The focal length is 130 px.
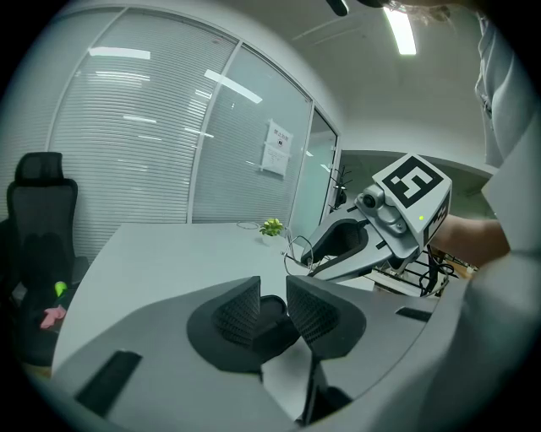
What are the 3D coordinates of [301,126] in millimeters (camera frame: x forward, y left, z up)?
(1253, -337, 1006)

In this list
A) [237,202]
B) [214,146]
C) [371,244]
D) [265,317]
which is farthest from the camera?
[237,202]

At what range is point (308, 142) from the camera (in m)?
1.381

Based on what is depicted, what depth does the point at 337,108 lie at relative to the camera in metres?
1.672

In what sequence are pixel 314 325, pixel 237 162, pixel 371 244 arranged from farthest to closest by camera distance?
pixel 237 162 > pixel 371 244 > pixel 314 325

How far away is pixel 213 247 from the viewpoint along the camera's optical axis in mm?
555

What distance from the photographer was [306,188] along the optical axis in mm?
1647

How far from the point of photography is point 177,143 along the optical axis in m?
0.622

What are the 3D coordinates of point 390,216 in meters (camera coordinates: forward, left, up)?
(0.111, -0.131, -0.001)

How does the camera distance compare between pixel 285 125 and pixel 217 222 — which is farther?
pixel 285 125

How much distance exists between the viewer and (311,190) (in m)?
1.743

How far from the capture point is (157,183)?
61.0 cm

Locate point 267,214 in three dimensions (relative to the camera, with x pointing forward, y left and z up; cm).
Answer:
(126.0, 3.9, 0.9)

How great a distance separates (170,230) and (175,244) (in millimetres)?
173

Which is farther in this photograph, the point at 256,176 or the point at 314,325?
the point at 256,176

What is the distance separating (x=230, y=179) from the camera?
92.3cm

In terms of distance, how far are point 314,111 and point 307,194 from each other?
3.769 feet

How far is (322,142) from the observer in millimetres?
1664

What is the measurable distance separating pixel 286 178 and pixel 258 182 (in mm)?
354

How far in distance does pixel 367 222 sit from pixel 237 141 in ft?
3.287

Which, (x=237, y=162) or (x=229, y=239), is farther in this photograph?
(x=237, y=162)

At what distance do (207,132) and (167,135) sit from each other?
25.9 centimetres

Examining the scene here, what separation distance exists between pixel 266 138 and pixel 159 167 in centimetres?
85.3
